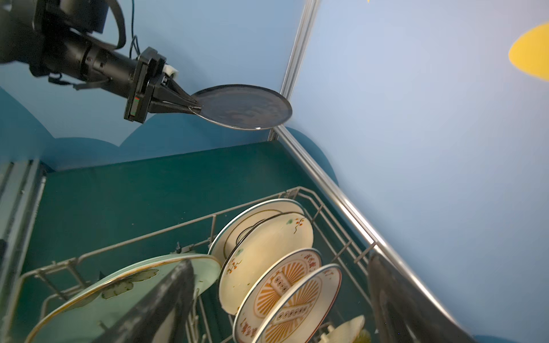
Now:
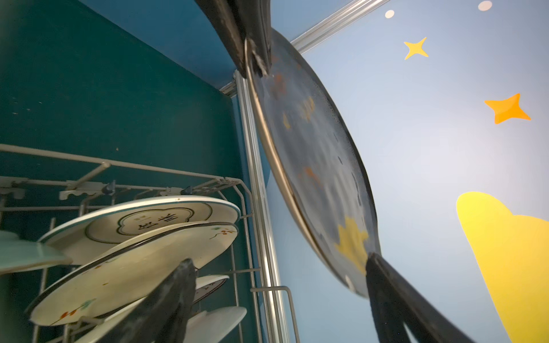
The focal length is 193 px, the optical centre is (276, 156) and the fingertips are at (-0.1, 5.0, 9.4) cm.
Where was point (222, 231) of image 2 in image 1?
[296, 222]
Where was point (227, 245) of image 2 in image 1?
[310, 234]
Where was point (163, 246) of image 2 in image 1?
[262, 245]
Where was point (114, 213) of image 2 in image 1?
[223, 233]
